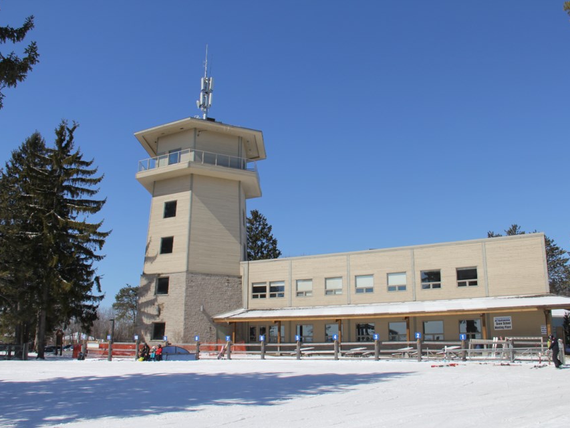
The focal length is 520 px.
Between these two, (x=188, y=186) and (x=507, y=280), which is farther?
(x=188, y=186)

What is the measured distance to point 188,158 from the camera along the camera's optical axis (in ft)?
113

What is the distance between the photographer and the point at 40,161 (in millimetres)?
36675

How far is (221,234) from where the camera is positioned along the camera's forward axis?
113 ft

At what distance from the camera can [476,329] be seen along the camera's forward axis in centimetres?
2798

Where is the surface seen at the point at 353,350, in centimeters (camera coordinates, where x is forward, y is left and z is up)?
(2535, -334, -667)

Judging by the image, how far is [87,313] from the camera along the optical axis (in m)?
34.3

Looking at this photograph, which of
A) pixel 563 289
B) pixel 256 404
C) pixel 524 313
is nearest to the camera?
pixel 256 404

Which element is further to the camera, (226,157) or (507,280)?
(226,157)

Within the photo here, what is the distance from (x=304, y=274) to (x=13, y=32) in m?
23.2

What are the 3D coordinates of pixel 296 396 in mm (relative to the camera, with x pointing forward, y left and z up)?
(11462, -251, -4052)

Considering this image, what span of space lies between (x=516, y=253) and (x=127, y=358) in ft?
72.6

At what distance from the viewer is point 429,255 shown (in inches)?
1188

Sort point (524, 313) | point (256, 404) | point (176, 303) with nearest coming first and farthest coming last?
point (256, 404)
point (524, 313)
point (176, 303)

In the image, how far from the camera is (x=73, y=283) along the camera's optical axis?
31991 mm

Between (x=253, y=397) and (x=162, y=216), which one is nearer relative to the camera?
(x=253, y=397)

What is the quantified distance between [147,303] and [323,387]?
73.9 ft

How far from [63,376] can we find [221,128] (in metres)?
21.6

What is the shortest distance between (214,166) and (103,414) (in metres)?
26.0

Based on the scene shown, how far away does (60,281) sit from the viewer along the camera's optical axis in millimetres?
30897

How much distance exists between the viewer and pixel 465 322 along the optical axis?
28.2m

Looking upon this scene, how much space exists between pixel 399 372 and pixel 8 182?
96.0 feet

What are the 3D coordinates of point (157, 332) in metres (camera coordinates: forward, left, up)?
(32.90, 8.13, -7.51)
